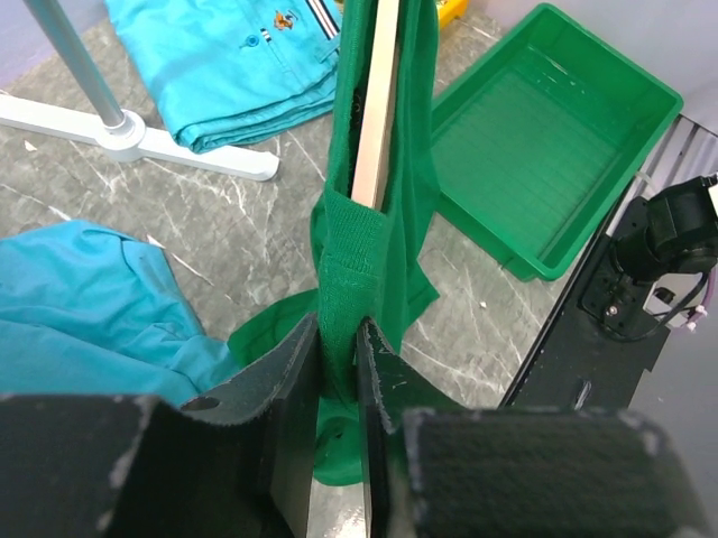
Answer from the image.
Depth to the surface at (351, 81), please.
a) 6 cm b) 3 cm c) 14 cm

c)

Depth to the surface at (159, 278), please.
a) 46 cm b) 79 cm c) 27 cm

a)

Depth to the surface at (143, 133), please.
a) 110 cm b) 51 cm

b)

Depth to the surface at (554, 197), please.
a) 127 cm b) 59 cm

b)

